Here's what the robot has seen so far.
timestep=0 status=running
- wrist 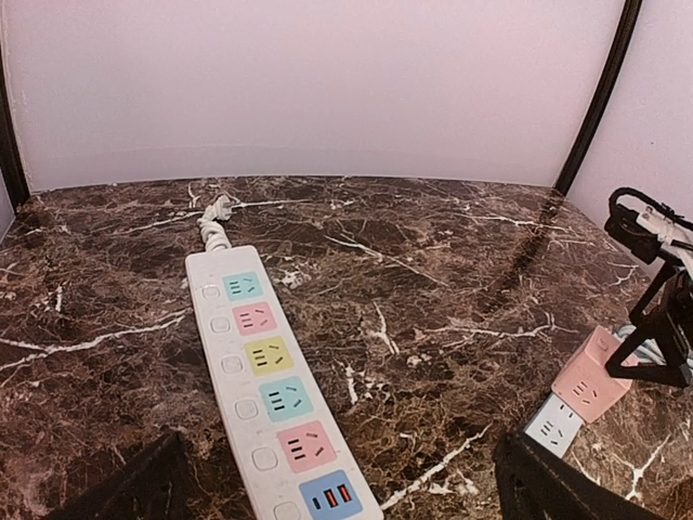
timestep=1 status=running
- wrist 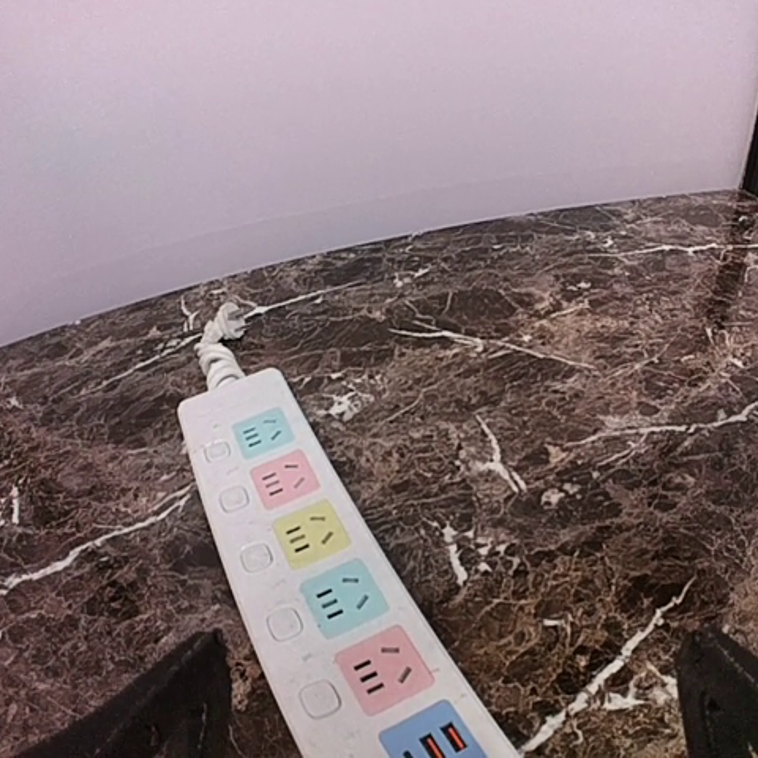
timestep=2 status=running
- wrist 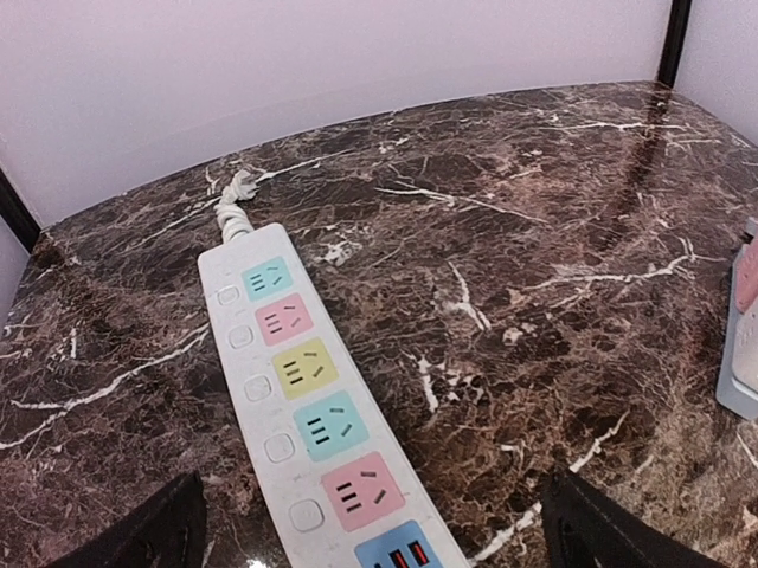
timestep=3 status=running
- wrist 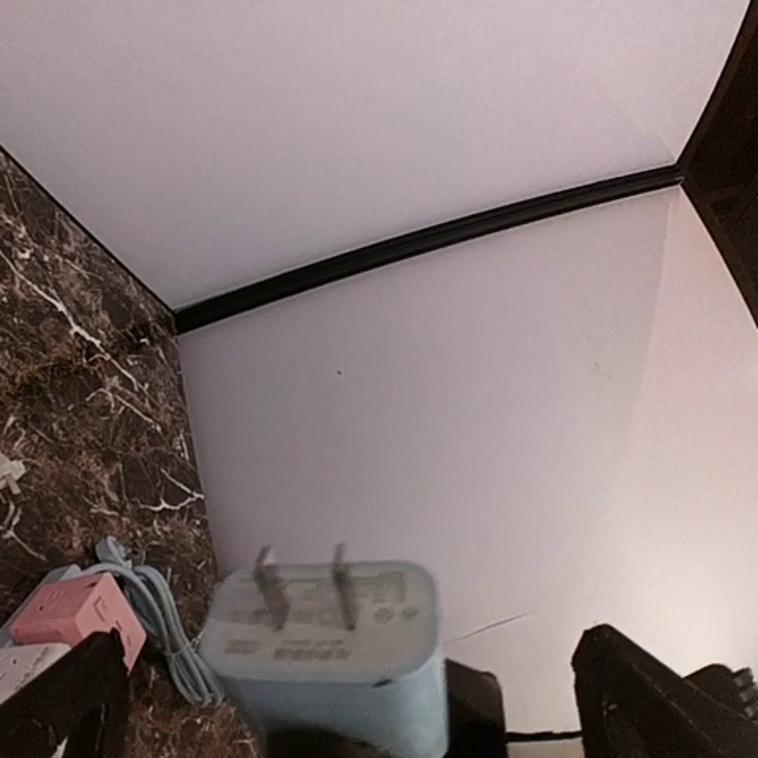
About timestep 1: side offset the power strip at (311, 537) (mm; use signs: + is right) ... -73
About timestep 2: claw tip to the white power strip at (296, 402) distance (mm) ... 141
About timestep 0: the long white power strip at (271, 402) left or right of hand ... left
